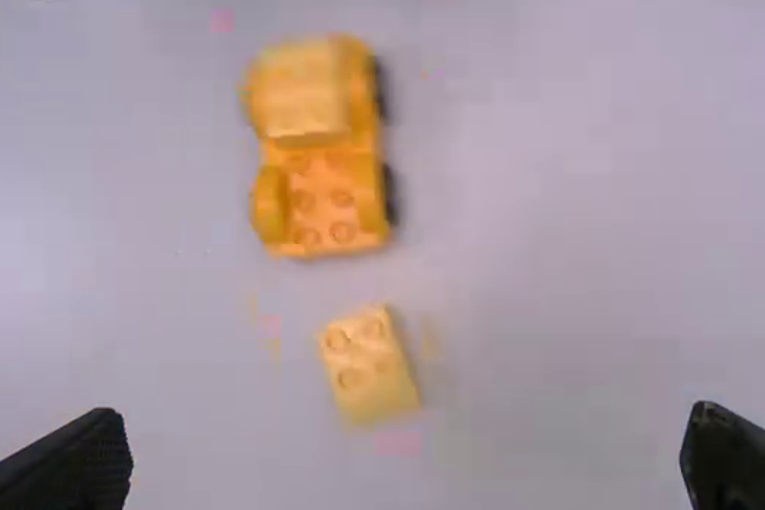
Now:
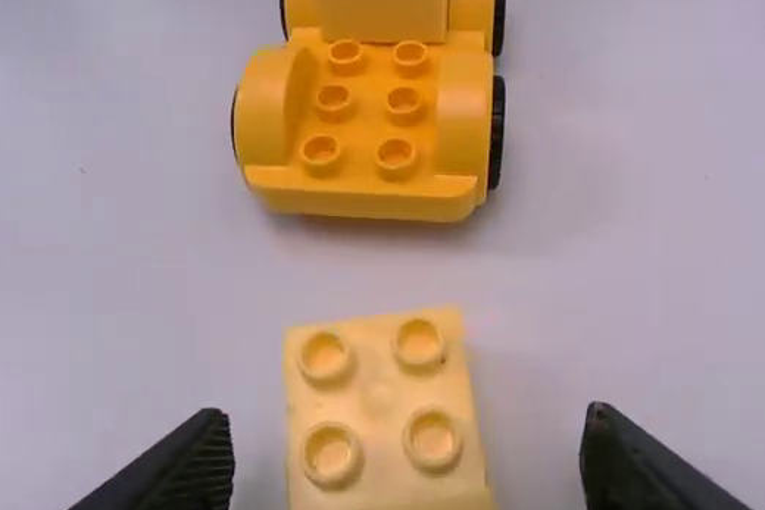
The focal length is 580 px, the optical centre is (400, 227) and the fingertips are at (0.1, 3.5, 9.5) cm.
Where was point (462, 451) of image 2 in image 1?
[398, 366]
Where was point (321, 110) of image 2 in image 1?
[297, 207]
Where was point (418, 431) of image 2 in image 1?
[378, 363]
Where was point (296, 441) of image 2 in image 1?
[333, 376]
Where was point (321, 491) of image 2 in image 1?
[345, 390]
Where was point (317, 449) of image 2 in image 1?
[341, 376]
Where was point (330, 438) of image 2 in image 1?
[345, 372]
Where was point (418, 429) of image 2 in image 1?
[378, 361]
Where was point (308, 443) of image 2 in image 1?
[338, 375]
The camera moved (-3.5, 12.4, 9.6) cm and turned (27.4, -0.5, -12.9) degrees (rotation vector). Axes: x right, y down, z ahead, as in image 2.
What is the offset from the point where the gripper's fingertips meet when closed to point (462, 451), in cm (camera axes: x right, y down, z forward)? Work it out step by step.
In image 1: (398, 366)
Lens distortion: small
Corrected for the turn = (398, 366) rotated by (-27.4, 0.5, 12.9) degrees = (326, 721)
Disparity in y = 721 − 451 = 270 px
Pixels from centre = 721 − 227 = 494 px
Depth = (focal length × move down − pixels from centre × move ahead) / disparity = (580 × 12.4 − 494 × 9.6) / 270 = (7192 − 4742.4) / 270 = 2449.6 / 270 = 9.1 cm
Right of the camera = (x − centre x) × depth / focal length = (462 − 400) × 9.1 / 580 = 1.0 cm
Down from the camera = (y − centre y) × depth / focal length = (451 − 227) × 9.1 / 580 = 3.5 cm
From the fingertips = (right, down, depth) − fingertips = (1.0, 3.5, 9.1) − (0.1, 3.5, 9.5) = (0.9, 0.0, -0.4) cm
Between the fingers? yes
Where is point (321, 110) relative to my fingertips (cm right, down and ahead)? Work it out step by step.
In image 1: (297, 207)
Lens distortion: small
Corrected for the turn = (297, 207) rotated by (-27.4, 0.5, 12.9) degrees = (267, 474)
Disparity in y = 474 − 110 = 364 px
Pixels from centre = 474 − 227 = 247 px
Depth = (focal length × move down − pixels from centre × move ahead) / disparity = (580 × 12.4 − 247 × 9.6) / 364 = (7192 − 2371.2) / 364 = 4820.8 / 364 = 13.2 cm
Right of the camera = (x − centre x) × depth / focal length = (321 − 400) × 13.2 / 580 = -1.8 cm
Down from the camera = (y − centre y) × depth / focal length = (110 − 227) × 13.2 / 580 = -2.7 cm
From the fingertips = (right, down, depth) − fingertips = (-1.8, -2.7, 13.2) − (0.1, 3.5, 9.5) = (-1.9, -6.2, 3.7) cm
Between the fingers? no
